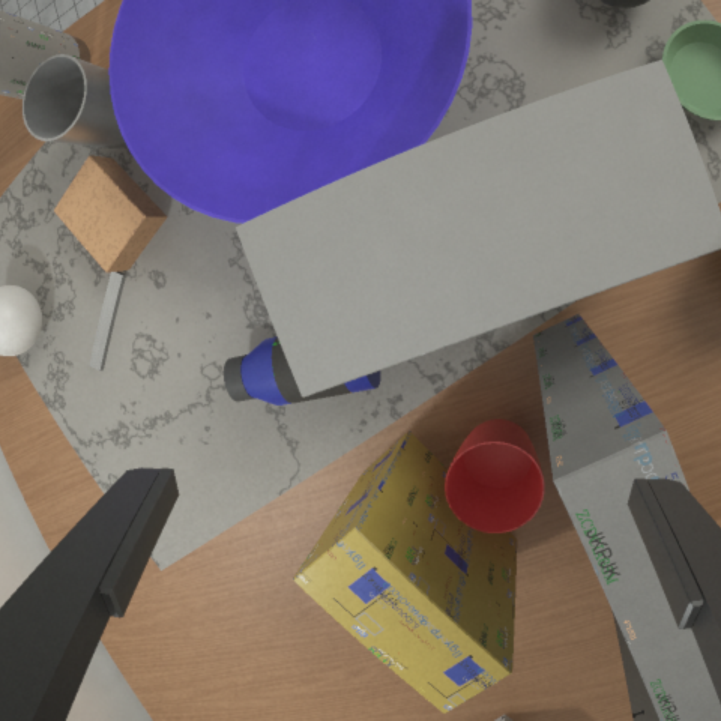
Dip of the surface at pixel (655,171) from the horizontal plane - 0°
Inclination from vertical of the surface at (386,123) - 44°
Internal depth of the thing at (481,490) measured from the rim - 56 millimeters
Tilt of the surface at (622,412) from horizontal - 90°
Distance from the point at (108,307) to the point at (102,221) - 71 millimeters
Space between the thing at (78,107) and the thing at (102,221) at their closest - 7 millimeters
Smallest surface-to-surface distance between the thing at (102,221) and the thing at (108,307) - 5 millimeters
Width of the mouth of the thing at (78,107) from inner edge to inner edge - 55 millimeters
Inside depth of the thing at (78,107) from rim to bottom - 69 millimeters
